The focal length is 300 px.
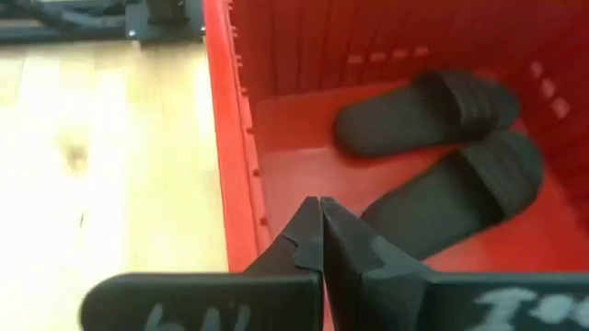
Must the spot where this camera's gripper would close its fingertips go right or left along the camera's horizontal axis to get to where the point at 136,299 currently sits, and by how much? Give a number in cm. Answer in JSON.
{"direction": "left", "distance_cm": 2.9}

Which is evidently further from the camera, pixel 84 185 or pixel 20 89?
pixel 20 89

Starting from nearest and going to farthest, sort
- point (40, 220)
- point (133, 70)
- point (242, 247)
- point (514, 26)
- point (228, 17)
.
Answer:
point (242, 247) → point (228, 17) → point (40, 220) → point (514, 26) → point (133, 70)

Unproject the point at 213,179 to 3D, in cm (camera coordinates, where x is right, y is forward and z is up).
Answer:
(-10.8, 39.6, -2.0)

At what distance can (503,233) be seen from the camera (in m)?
0.384

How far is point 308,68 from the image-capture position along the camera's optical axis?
0.405 m

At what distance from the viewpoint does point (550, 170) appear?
16.28 inches

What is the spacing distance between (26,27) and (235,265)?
1.742 feet

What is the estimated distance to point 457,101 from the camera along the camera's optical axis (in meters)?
0.382

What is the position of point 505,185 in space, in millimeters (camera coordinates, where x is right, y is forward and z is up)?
(245, 340, -24)

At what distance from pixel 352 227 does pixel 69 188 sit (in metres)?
0.418

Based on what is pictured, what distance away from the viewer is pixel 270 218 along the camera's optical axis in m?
0.377

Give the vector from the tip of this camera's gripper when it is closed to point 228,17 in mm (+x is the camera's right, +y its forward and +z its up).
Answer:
(-65, 136, 141)

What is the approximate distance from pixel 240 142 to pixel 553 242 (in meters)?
0.429

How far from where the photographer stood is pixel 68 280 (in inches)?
12.99

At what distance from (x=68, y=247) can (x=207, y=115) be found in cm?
23.6

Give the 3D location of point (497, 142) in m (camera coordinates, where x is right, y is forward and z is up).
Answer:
(0.258, 0.373, 0.027)

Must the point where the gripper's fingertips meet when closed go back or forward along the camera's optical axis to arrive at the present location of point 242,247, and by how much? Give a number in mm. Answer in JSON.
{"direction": "forward", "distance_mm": 60}

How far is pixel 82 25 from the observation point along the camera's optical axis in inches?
17.41

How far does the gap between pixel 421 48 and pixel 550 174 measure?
0.831 feet

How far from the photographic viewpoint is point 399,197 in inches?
14.55

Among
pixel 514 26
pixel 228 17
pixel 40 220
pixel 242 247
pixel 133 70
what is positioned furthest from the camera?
pixel 133 70

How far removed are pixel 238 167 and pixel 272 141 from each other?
0.233 meters

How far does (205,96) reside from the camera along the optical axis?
1.470 feet

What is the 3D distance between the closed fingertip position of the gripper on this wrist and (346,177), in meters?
0.301

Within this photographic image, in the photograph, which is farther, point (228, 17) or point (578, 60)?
point (578, 60)

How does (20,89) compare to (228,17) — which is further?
(20,89)
